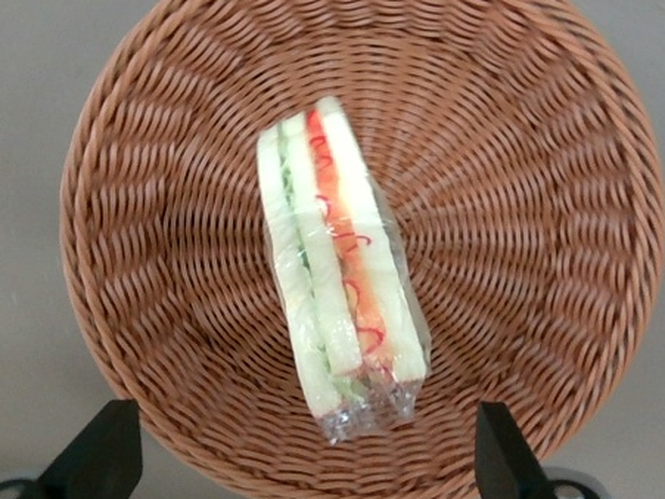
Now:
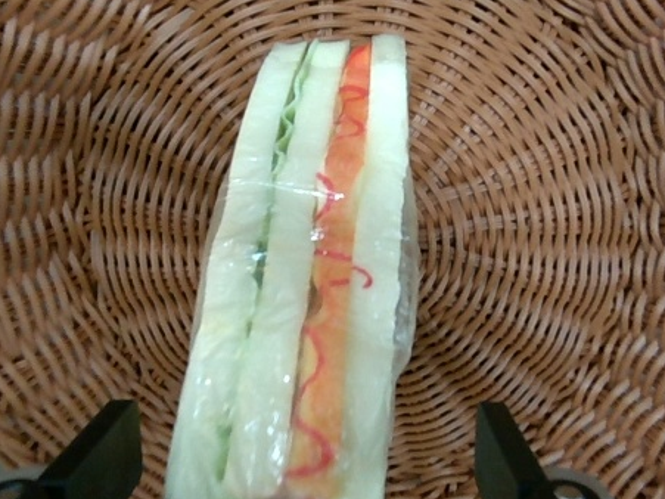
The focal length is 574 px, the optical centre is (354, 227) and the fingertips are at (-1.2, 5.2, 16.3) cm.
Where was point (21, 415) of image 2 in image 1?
[199, 434]
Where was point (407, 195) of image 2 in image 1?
[373, 185]
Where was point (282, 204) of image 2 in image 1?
[302, 220]
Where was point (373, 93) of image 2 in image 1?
[329, 136]
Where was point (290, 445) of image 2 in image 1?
[359, 340]
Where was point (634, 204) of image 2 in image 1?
[552, 189]
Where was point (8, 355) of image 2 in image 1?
[174, 398]
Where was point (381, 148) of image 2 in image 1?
[346, 165]
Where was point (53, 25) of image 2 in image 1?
[125, 180]
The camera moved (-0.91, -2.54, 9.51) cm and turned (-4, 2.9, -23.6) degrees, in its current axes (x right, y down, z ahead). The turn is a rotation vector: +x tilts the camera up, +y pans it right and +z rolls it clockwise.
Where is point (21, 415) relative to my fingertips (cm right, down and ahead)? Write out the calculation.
Same point in image 1: (199, 434)
Lens distortion: small
Without the rotation = (199, 434) rotated by (4, -2.9, 23.6) degrees = (109, 310)
Disparity in y = 310 - 415 = -105 px
Pixels from centre = 310 - 227 = 83 px
Depth = (focal length · move down - pixels from centre · move ahead) / disparity = (574 · (-2.54) - 83 · 9.51) / (-105) = (-1457.96 - 789.33) / (-105) = -2247.29 / (-105) = 21.4 cm
Right of the camera ≈ -12.6 cm
Down from the camera ≈ 7.1 cm
From the fingertips = (right, down, depth) - fingertips = (-12.6, 7.1, 21.4) - (-1.2, 5.2, 16.3) = (-11.4, 1.9, 5.1) cm
Between the fingers? no
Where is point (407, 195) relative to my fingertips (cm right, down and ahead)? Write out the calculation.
Same point in image 1: (373, 185)
Lens distortion: small
Without the rotation = (373, 185) rotated by (4, -2.9, 23.6) degrees = (368, 151)
Disparity in y = 151 - 195 = -44 px
Pixels from centre = 151 - 227 = -76 px
Depth = (focal length · move down - pixels from centre · move ahead) / disparity = (574 · (-2.54) - (-76) · 9.51) / (-44) = (-1457.96 - (-722.76)) / (-44) = -735.2 / (-44) = 16.7 cm
Right of the camera = (x - centre x) · depth / focal length = (407 - 354) · 16.7 / 574 = 1.5 cm
Down from the camera = (y - centre y) · depth / focal length = (195 - 227) · 16.7 / 574 = -0.9 cm
From the fingertips = (right, down, depth) - fingertips = (1.5, -0.9, 16.7) - (-1.2, 5.2, 16.3) = (2.7, -6.1, 0.4) cm
Between the fingers? no
